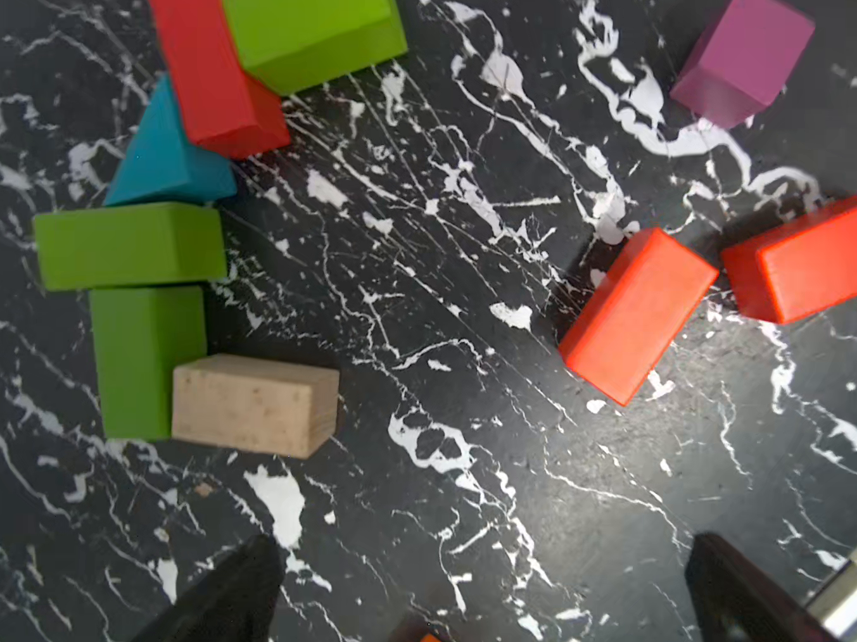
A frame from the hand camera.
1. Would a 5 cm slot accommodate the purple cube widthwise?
yes
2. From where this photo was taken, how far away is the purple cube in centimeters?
about 14.6 cm
